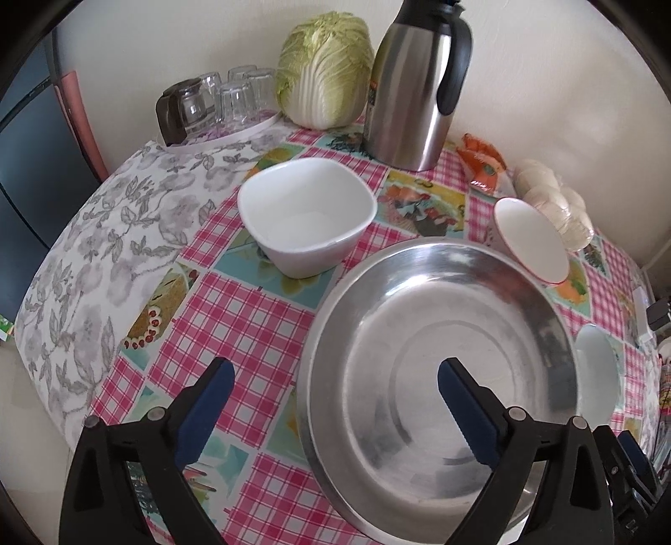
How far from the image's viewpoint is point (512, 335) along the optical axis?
18.4 cm

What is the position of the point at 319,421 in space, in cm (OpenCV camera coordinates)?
(-0.9, 7.5, 13.2)

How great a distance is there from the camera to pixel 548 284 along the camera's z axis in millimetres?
184

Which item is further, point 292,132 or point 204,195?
point 292,132

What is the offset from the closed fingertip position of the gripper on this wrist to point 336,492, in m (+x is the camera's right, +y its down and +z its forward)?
(0.001, 0.073, -0.026)

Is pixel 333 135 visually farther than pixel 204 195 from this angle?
Yes

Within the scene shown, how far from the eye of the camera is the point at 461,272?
0.198m

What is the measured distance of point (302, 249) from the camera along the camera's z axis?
0.179 metres

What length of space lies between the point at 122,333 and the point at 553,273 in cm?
46.2

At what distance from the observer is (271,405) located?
183mm

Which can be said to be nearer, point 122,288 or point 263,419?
point 263,419

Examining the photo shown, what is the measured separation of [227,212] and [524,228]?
0.363 meters

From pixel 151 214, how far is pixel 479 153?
0.496m

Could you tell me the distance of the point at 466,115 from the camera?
0.375 m

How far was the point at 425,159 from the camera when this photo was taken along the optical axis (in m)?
0.324

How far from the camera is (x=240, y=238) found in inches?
10.21

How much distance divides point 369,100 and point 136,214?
36.7 cm

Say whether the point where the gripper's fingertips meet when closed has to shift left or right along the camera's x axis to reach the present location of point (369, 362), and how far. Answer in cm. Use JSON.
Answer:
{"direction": "right", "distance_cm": 2.5}

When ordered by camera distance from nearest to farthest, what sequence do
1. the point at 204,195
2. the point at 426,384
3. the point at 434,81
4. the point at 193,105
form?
the point at 426,384, the point at 434,81, the point at 204,195, the point at 193,105

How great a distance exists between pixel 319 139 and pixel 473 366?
1.252 feet

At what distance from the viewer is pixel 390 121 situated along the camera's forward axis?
28.8 centimetres

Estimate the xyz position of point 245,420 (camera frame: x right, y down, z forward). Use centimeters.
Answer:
(-7.0, 10.3, 17.4)

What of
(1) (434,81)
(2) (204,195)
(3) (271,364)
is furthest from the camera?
(2) (204,195)

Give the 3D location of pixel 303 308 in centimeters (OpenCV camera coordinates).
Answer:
(-2.7, 1.8, 22.5)

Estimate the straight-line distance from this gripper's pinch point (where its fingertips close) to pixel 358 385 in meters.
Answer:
0.052

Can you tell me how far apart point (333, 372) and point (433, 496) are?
0.119m

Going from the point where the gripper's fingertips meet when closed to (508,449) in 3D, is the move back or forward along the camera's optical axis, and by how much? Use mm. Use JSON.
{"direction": "back", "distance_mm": 81}
